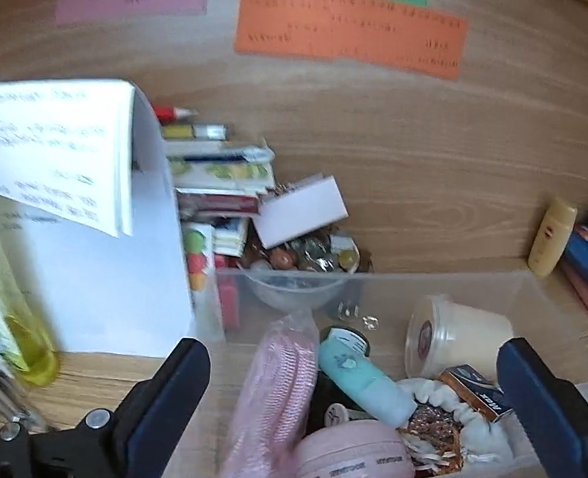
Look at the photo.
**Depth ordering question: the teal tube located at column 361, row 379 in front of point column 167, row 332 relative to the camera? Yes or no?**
yes

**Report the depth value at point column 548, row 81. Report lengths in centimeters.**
29.3 cm

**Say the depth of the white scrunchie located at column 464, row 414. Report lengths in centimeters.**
16.8 cm

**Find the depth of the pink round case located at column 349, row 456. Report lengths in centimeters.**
13.8 cm

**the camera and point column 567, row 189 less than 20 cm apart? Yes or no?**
no

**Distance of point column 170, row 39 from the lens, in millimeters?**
258 mm

